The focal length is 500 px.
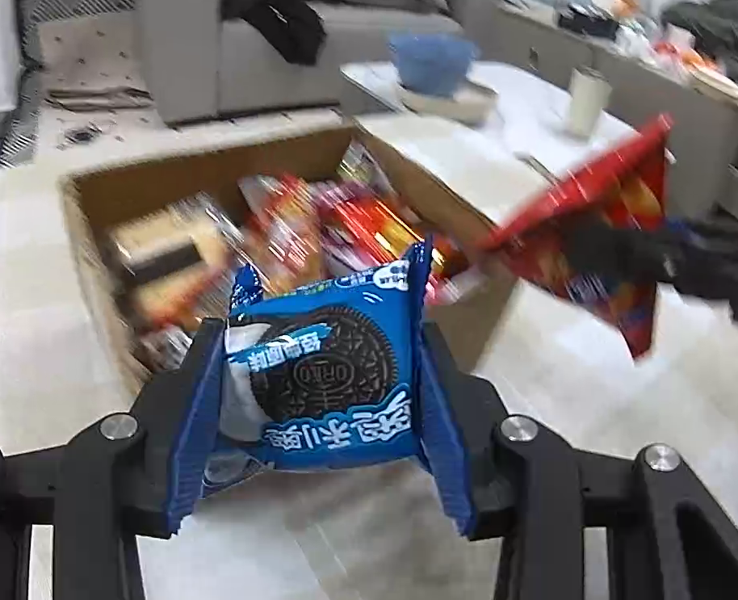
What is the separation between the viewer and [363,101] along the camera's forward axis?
1130 millimetres

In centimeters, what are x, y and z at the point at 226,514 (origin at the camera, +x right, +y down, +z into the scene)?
(-8.2, 13.5, 27.5)

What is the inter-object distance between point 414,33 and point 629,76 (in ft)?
2.902

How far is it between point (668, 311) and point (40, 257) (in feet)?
2.173

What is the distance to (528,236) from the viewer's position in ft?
0.844

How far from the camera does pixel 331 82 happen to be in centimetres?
170.3

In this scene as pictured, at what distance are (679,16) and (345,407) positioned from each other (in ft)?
8.384

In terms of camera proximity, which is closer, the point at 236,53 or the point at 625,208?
the point at 625,208

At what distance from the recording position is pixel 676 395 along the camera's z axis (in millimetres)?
397

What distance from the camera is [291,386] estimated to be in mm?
109

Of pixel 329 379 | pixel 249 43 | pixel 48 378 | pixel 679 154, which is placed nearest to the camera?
pixel 329 379

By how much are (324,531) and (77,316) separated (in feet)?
0.854

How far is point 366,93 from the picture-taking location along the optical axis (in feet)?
3.588

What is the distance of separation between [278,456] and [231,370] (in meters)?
0.024

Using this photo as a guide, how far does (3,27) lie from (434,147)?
1.597 meters

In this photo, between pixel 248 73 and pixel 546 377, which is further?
pixel 248 73

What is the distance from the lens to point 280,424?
0.363 ft

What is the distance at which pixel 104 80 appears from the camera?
6.072 feet

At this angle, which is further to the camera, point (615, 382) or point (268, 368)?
point (615, 382)

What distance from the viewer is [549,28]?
56.25 inches

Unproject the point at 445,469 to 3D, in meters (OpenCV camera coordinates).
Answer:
(0.014, 0.031, 0.086)

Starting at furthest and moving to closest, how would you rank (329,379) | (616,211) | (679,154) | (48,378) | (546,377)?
1. (679,154)
2. (546,377)
3. (48,378)
4. (616,211)
5. (329,379)

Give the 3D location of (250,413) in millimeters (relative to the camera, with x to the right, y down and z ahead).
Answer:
(-27, 27, 111)
